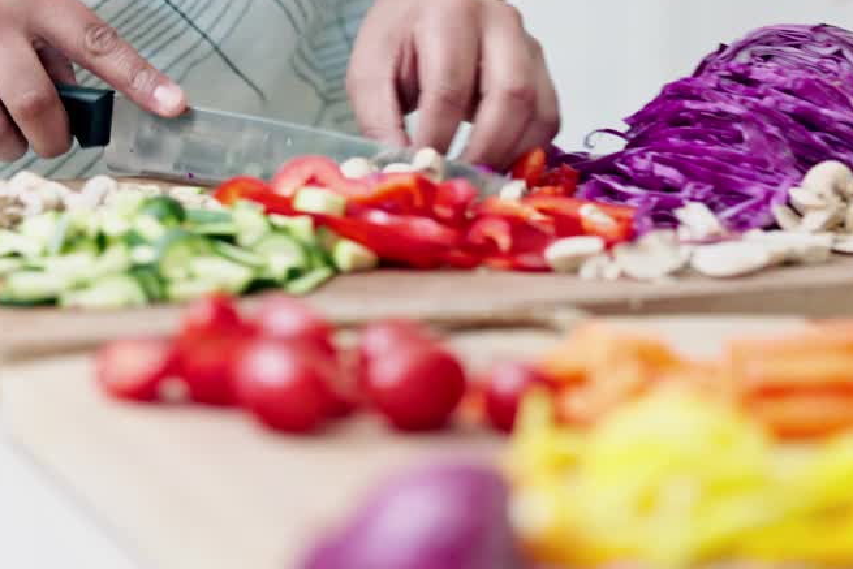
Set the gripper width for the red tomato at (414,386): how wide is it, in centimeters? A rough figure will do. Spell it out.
three centimetres

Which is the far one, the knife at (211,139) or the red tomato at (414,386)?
the knife

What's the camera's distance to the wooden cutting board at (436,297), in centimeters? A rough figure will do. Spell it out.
one hundred sixteen centimetres

